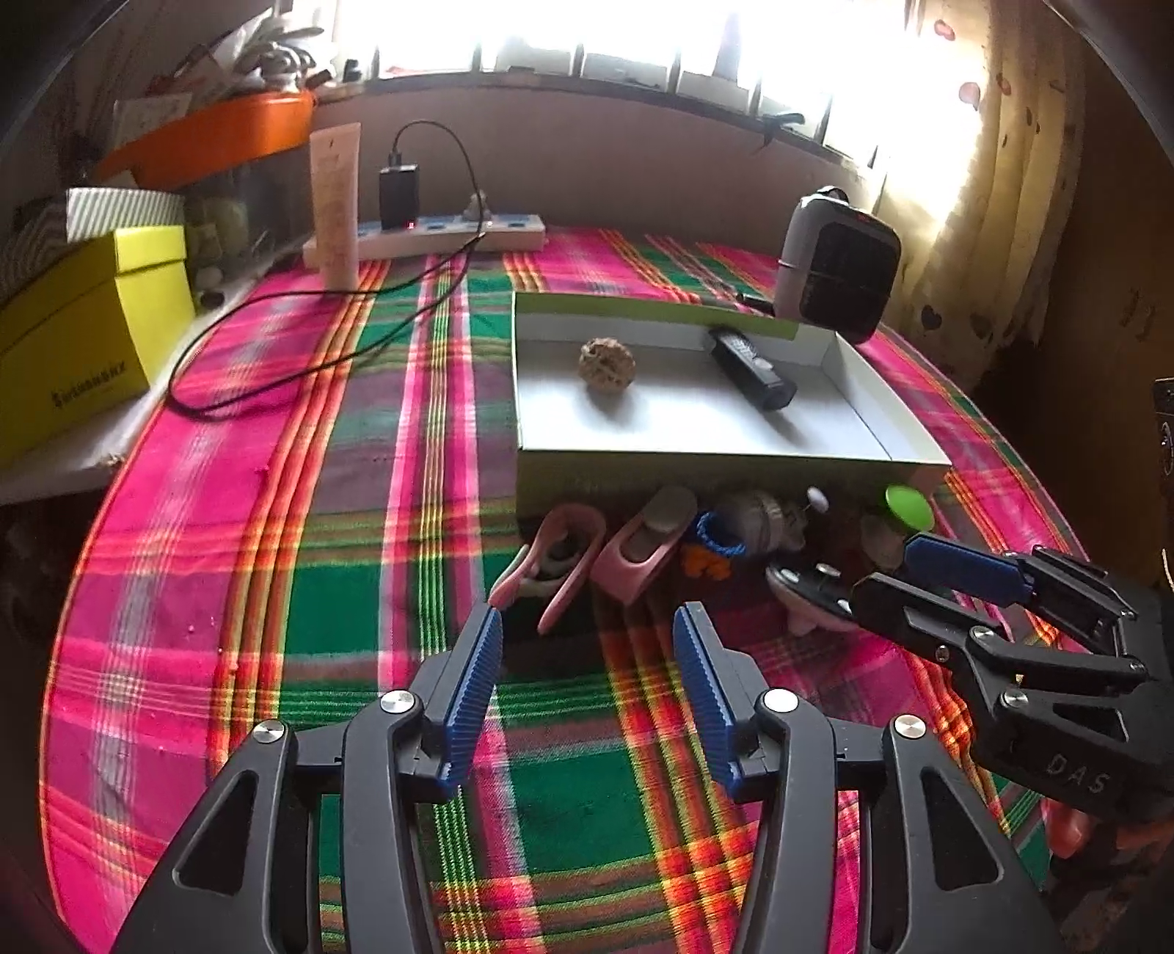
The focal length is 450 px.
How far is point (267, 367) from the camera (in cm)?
23.0
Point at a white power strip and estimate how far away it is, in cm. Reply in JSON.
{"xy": [438, 233], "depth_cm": 37.4}
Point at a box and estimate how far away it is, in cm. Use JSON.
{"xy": [682, 425], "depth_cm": 23.4}
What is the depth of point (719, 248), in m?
0.550
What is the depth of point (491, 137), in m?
0.453
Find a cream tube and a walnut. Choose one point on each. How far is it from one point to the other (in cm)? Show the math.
Cream tube: at (328, 153), depth ≈ 22.5 cm
Walnut: at (605, 362), depth ≈ 22.8 cm
Offset across the image ≈ 28.0 cm
Depth offset = 22.8 - 22.5 = 0.3 cm
Straight-line distance = √(offset across the image² + depth offset²) = √(28.0² + 0.3²) = 28.0 cm
